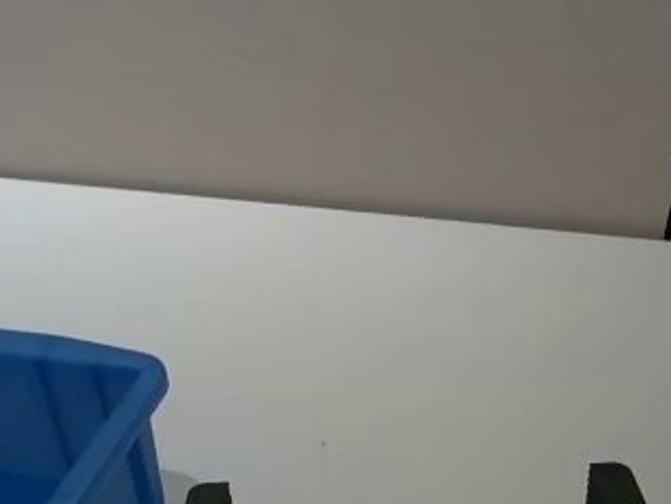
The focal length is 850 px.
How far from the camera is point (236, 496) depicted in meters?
0.359

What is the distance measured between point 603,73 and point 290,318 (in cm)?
23.2

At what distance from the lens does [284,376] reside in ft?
1.400

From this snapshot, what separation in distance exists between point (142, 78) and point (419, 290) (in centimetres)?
23.5

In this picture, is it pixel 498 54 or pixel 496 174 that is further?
pixel 496 174

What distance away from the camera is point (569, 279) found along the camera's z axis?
1.607ft

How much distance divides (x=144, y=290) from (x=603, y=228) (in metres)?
0.291

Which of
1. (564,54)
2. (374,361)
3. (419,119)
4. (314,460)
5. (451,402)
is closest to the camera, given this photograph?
(314,460)

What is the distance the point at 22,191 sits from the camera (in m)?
0.606

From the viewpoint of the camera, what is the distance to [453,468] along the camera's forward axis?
0.367 m

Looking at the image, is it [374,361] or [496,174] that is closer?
[374,361]

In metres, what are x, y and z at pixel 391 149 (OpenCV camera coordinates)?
(0.037, -0.066, 0.550)

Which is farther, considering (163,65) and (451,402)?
(163,65)

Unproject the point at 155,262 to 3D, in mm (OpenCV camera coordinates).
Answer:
(-108, 7, 521)

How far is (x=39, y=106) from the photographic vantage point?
597mm

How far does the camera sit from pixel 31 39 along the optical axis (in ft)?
1.874

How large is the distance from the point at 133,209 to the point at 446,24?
0.792 ft

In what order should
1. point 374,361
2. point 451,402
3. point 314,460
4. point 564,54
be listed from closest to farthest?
point 314,460, point 451,402, point 374,361, point 564,54

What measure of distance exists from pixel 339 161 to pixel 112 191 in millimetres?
165

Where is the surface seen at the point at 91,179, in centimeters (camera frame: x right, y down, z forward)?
(-17.4, -5.2, 62.0)

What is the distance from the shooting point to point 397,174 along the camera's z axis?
558 mm

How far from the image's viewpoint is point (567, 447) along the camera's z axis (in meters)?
0.375

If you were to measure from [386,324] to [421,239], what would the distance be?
0.095 m
